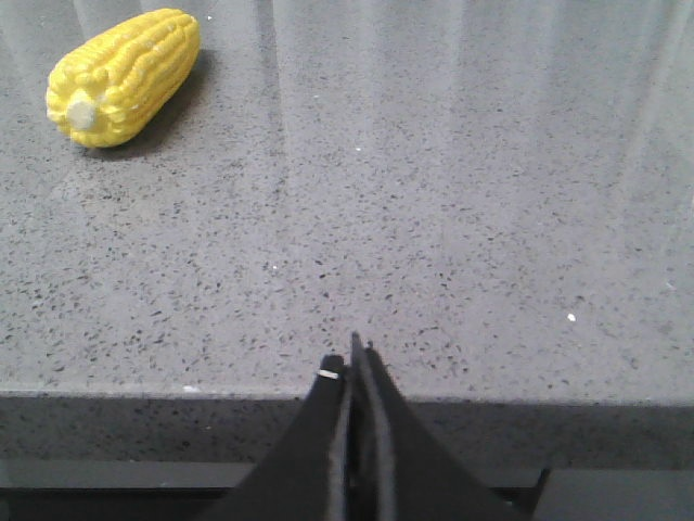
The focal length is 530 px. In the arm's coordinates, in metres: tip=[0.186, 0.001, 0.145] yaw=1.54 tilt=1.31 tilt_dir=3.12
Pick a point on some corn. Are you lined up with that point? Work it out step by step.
Corn: pixel (112, 84)
Where the gripper would land, going straight down: (363, 496)
Offset right in the image ≈ -0.119 m
Offset up in the image ≈ 0.188 m
Image right, in the arm's axes = (cos(yaw), sin(yaw)) = (cos(1.54), sin(1.54)) = (0.031, 1.000)
Image up, in the arm's axes = (-sin(yaw), cos(yaw)) = (-1.000, 0.031)
Move = offset right * image right + offset up * image up = -0.119 * (0.031, 1.000) + 0.188 * (-1.000, 0.031) = (-0.192, -0.113) m
Target = tip + move = (0.186, 0.001) + (-0.192, -0.113) = (-0.006, -0.112) m
Length of the move = sqrt((-0.192)^2 + (-0.113)^2) = 0.223 m
Lined up (within 0.02 m)? 0.223 >= 0.02, so no
